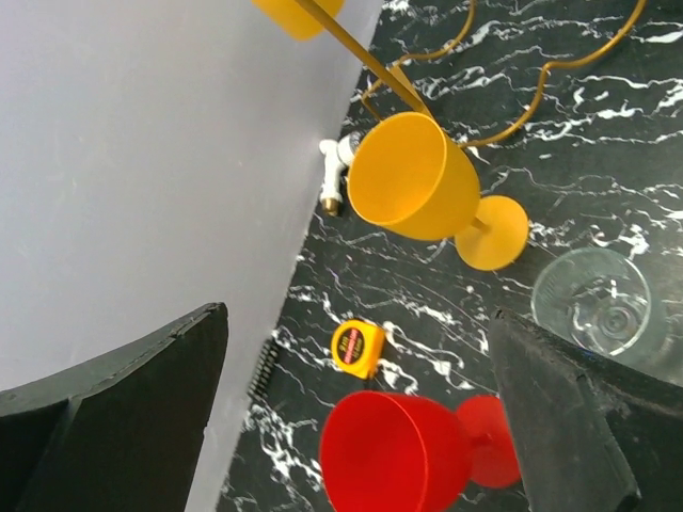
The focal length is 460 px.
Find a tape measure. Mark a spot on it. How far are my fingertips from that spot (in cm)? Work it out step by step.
Where the fingertips would meet: pixel (355, 315), depth ≈ 14.9 cm
Tape measure: pixel (356, 341), depth ≈ 49.5 cm
Ahead = object depth - fingertip depth = 49.5 - 14.9 = 34.6 cm
Right of the fingertips ≈ -0.4 cm
Down from the fingertips ≈ 6.9 cm
Straight-line distance = √(ahead² + right² + down²) = √(34.6² + (-0.4)² + 6.9²) = 35.3 cm
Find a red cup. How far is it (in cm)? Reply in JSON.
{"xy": [403, 453], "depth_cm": 33.3}
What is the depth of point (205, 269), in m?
0.531
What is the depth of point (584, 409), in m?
0.086
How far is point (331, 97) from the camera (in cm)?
61.5
